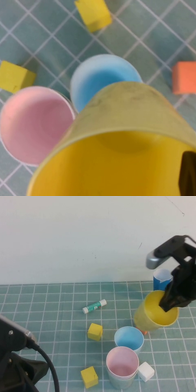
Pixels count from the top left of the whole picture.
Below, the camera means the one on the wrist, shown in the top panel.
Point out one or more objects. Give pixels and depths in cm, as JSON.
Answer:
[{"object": "orange cube", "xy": [191, 77], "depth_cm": 30.9}]

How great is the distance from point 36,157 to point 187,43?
240 mm

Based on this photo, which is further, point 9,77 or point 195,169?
point 9,77

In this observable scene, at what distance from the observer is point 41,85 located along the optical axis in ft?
1.146

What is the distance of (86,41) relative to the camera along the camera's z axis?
0.347 metres

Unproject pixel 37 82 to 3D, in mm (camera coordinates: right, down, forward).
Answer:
(-86, -22, 350)

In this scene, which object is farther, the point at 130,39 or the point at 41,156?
the point at 130,39

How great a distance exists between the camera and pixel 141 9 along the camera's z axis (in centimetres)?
34.2

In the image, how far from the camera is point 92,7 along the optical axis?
313mm

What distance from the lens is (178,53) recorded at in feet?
1.088

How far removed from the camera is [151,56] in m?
0.334

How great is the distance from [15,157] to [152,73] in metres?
0.200

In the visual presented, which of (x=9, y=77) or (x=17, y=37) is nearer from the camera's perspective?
(x=9, y=77)

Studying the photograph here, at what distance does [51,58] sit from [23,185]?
0.179 metres

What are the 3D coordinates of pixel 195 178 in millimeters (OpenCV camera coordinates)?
(34, 28, 86)

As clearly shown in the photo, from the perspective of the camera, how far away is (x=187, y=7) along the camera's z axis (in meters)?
0.334

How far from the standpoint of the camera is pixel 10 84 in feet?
1.042

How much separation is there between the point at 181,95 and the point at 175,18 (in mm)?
103
